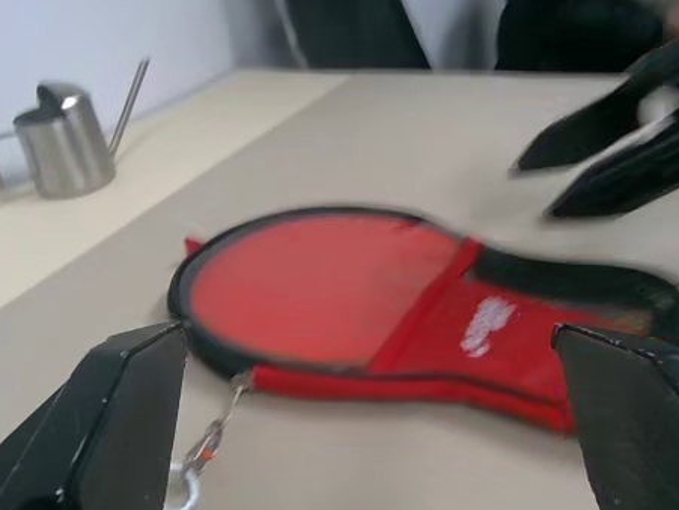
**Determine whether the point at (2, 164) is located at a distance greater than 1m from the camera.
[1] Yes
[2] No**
2

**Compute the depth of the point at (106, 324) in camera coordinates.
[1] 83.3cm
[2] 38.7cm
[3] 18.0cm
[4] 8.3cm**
2

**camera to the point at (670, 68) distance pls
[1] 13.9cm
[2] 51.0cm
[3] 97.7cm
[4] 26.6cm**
4

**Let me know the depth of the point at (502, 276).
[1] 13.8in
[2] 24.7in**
1

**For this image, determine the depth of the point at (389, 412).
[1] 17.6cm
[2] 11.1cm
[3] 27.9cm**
3

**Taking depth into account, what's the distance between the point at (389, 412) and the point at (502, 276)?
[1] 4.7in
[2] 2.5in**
1

